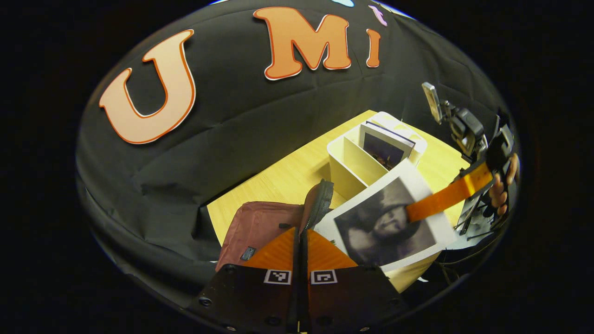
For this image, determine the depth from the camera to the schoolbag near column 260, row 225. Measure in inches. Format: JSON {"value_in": 14.3}
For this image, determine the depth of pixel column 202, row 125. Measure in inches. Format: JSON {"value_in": 12.3}
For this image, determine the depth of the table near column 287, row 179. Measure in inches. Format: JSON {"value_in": 23.0}
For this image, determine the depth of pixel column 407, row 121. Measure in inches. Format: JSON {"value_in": 41.4}
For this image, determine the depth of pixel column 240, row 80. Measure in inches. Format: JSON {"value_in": 10.8}
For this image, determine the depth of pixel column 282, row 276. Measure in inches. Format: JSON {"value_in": 2.4}
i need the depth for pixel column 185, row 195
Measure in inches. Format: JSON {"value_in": 17.4}
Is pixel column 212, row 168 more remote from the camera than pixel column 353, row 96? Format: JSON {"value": false}
